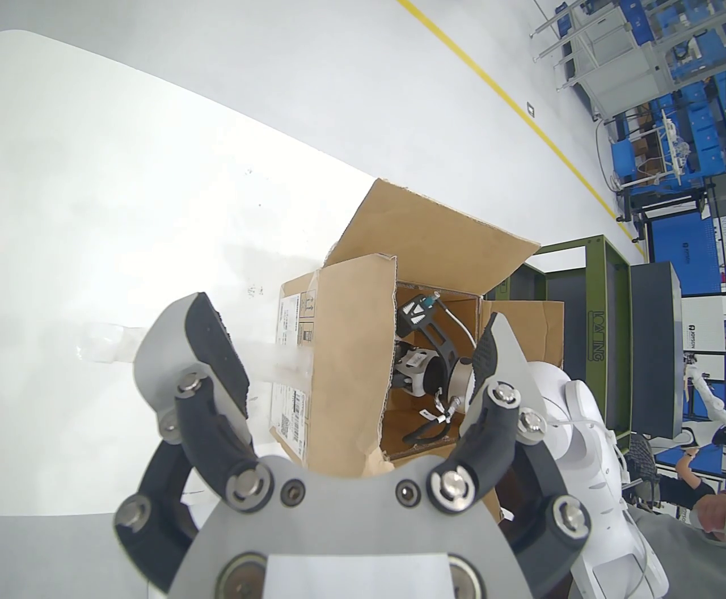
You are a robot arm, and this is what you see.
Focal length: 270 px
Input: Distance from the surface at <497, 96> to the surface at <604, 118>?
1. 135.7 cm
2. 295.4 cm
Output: 2.
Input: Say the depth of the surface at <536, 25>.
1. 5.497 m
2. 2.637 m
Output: 2.
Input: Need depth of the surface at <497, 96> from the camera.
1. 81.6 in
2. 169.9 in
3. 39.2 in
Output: 1.
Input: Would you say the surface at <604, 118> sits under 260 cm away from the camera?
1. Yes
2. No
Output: 2.
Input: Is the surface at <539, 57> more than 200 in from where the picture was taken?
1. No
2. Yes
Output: 1.
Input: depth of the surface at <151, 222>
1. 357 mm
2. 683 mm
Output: 1.
